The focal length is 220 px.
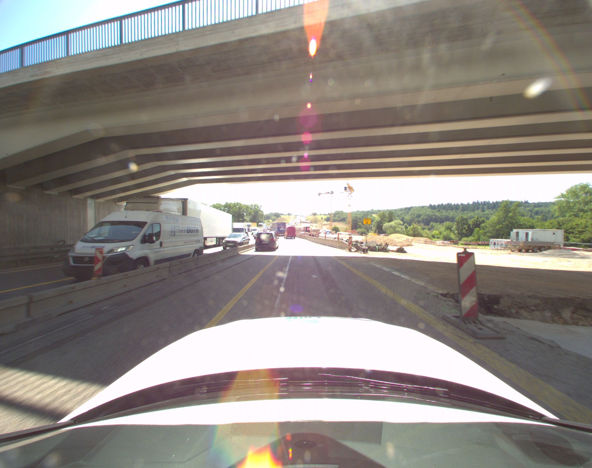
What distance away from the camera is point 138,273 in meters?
6.26

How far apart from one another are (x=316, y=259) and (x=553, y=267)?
44.9 feet

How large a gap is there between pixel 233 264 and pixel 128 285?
5.24 m

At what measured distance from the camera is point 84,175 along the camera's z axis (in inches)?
587

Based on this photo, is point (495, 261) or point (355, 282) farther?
point (495, 261)

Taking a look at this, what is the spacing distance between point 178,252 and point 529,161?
18.6m

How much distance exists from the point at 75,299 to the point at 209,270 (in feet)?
15.5

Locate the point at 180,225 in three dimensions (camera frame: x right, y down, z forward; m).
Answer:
(-5.45, -0.30, 10.11)

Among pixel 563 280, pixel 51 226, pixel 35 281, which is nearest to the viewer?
pixel 35 281

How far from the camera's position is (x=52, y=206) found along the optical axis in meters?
15.8

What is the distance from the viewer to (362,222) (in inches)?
656

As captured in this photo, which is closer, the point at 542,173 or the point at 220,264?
the point at 220,264

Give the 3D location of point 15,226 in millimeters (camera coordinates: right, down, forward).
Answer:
(-17649, -360, 13735)

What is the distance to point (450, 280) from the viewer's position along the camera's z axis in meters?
6.92

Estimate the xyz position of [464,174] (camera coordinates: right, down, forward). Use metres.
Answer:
(10.76, -3.76, 14.49)

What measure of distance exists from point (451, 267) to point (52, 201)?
1012 inches

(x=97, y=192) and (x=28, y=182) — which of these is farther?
(x=97, y=192)

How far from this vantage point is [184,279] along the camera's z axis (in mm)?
7409

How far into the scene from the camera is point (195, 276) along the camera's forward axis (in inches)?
312

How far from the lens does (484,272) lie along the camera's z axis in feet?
31.5

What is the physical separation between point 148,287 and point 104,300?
1351mm

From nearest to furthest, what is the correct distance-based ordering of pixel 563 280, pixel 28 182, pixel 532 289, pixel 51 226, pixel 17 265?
pixel 532 289 < pixel 563 280 < pixel 17 265 < pixel 28 182 < pixel 51 226

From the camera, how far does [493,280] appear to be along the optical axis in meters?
7.42
